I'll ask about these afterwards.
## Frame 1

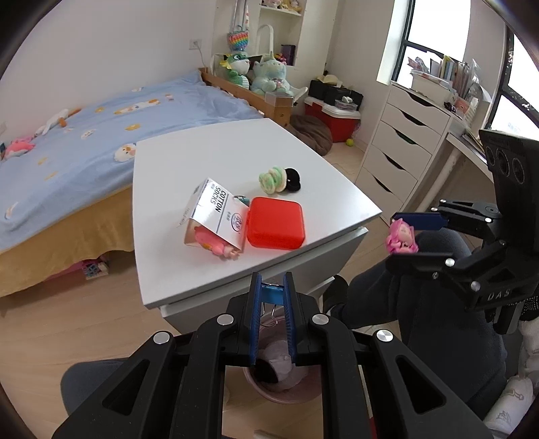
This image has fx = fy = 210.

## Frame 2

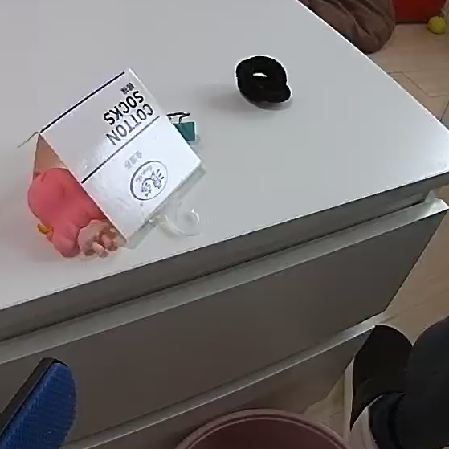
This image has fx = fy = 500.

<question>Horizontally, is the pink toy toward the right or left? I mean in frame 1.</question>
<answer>right</answer>
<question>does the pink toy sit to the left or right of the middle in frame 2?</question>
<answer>left</answer>
